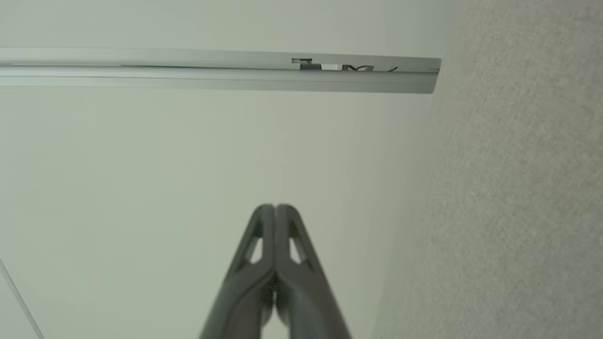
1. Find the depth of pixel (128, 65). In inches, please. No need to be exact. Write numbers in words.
twenty-six inches
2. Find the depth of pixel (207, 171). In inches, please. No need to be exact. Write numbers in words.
thirty-one inches
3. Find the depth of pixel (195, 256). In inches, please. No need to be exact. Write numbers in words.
thirty-six inches
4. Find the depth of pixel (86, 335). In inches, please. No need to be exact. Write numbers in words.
forty-three inches
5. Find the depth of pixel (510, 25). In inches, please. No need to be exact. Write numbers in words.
ten inches
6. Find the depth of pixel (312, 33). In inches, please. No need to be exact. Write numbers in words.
twenty-five inches
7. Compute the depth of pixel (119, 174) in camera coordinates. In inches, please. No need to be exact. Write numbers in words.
thirty-one inches
